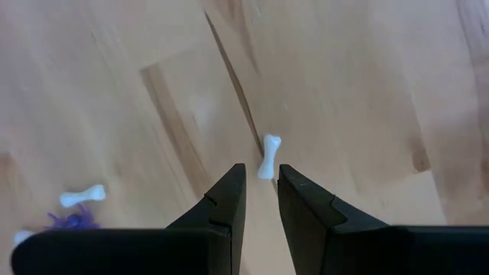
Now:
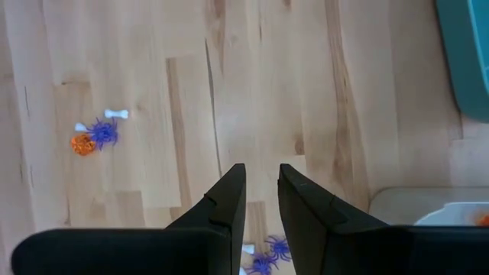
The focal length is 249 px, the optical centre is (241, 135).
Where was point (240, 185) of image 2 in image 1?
on the gripper
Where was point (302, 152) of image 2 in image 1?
[427, 166]
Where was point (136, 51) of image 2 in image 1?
[77, 72]
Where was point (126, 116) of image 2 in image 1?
[102, 195]
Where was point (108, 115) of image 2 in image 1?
[68, 203]
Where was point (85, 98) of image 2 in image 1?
[14, 185]
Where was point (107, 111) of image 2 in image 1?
[64, 198]
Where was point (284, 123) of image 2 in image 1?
[387, 127]
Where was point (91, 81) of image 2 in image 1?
[11, 151]
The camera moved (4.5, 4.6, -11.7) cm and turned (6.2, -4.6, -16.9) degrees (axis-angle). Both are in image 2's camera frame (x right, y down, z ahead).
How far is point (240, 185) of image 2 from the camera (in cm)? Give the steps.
In image 1: it moves with the camera, so can't triangulate
Depth ~ 8.2 cm
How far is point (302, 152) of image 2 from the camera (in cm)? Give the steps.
In image 1: (427, 166)
Lens distortion: small
With the camera's turn undone = (427, 166) rotated by (-6.2, 4.6, 16.9) degrees = (444, 258)
Shift in x = 444 - 302 = 142 px
Pixels from centre = 444 - 241 = 203 px
Depth = (focal length * move right - pixels from centre * move ahead) / shift = (249 * 4.5 - 203 * (-11.7)) / 142 = (1120.5 - (-2375.1)) / 142 = 3495.6 / 142 = 24.6 cm
